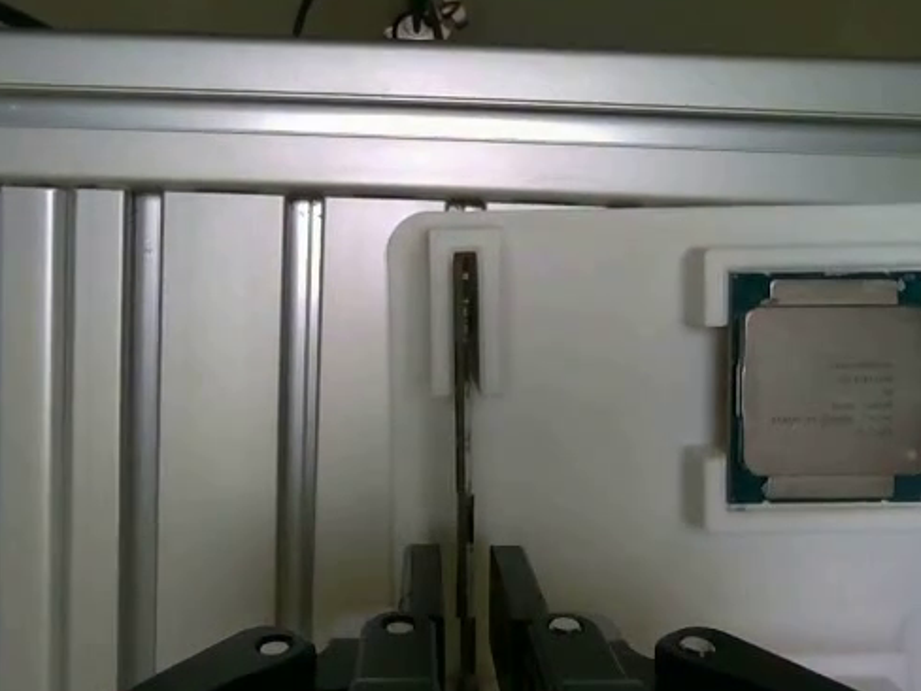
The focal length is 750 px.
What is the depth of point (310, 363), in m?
0.186
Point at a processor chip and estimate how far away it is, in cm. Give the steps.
Location: (831, 348)
Endpoints: (830, 276), (830, 499)
Size in pixels = 499 - 276 = 223 px
Actual size ≈ 5.0 cm
Depth = focal length * actual size / size in pixels = 750 * 5.0 / 223 = 16.8 cm
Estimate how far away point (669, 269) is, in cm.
17.6
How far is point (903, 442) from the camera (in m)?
0.163
